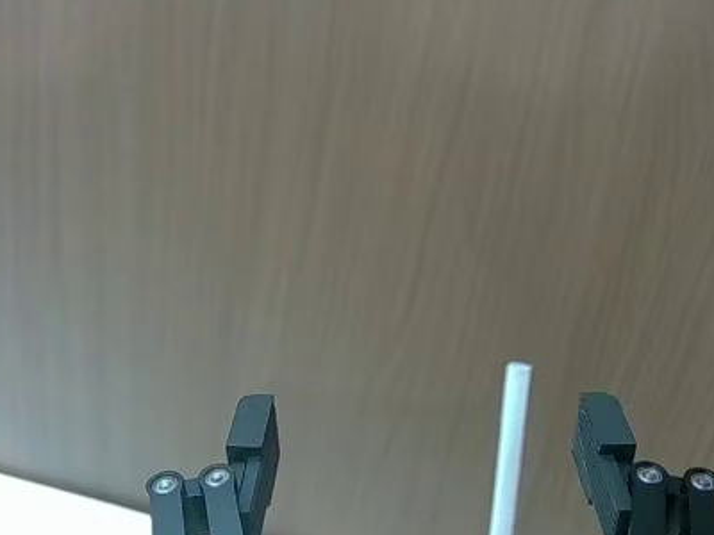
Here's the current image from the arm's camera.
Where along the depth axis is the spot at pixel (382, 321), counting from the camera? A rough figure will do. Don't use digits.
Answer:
Thirty-four centimetres.
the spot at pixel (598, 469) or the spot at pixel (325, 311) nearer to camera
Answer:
The spot at pixel (598, 469).
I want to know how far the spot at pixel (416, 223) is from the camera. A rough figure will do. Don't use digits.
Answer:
Thirty-three centimetres.
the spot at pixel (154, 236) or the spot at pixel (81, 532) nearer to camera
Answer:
The spot at pixel (154, 236).
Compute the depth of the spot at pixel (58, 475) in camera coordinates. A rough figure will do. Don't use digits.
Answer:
Forty-two centimetres.
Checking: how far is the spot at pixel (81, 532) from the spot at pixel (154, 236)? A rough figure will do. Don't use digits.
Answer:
Twenty centimetres.
